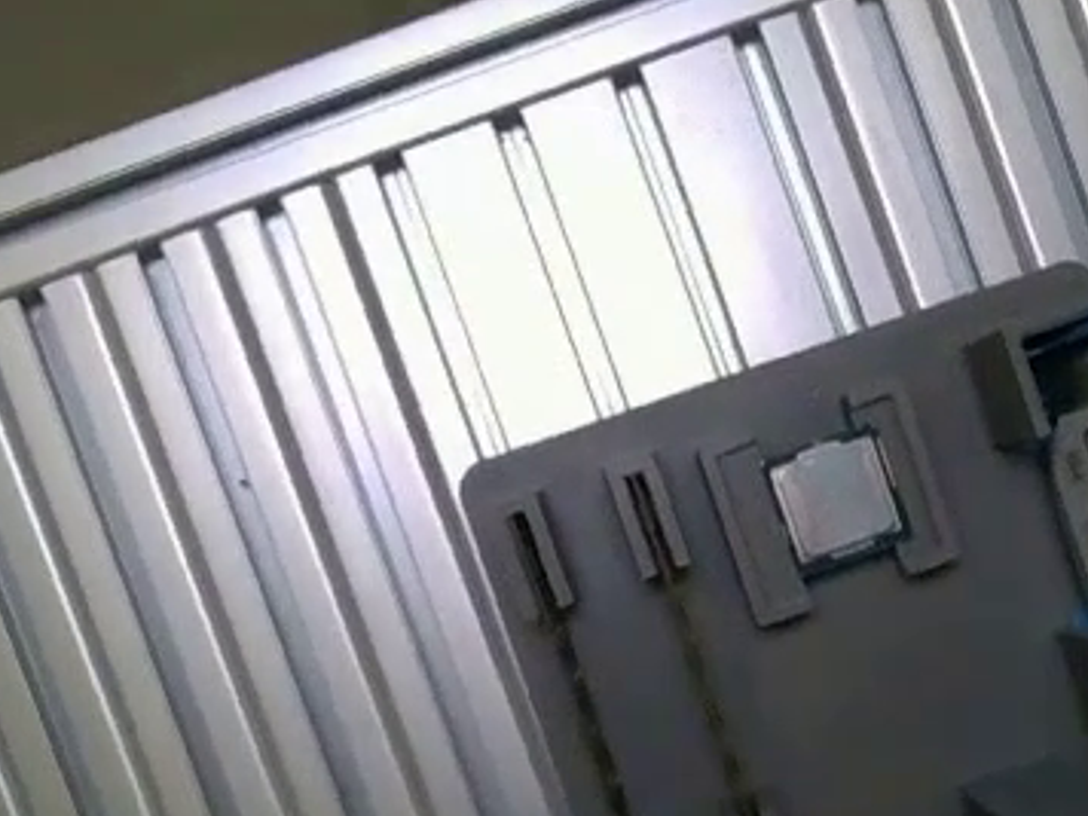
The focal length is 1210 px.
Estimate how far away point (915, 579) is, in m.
0.371
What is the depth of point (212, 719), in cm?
37.8
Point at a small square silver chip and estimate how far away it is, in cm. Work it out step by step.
Pixel: (832, 490)
Edge pixels: (818, 443), (855, 553)
Span in the image = sqrt((855 - 818)^2 + (553 - 443)^2) = 116 px
True span: about 3.4 cm
Distance = focal length * true span / span in the image = 1210 * 3.4 / 116 = 35.5 cm
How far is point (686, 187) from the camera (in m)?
0.374
